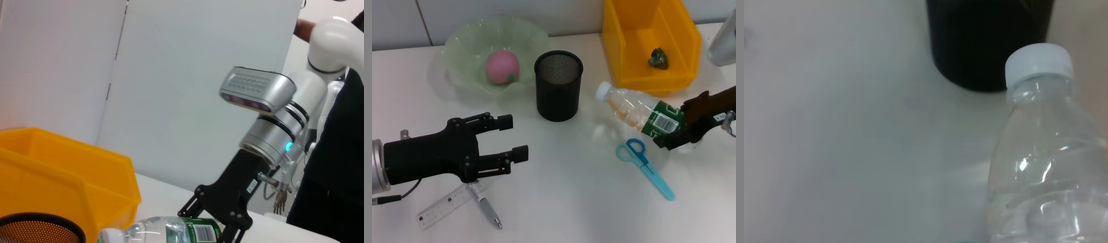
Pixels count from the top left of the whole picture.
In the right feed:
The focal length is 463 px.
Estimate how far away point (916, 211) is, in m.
0.267
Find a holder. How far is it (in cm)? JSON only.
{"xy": [989, 3], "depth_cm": 24.1}
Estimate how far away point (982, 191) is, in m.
0.272
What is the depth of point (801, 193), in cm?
27.5
